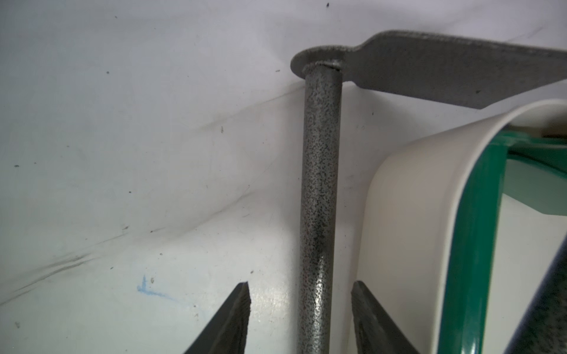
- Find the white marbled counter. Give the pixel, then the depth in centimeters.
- column 122, row 153, 12 centimeters
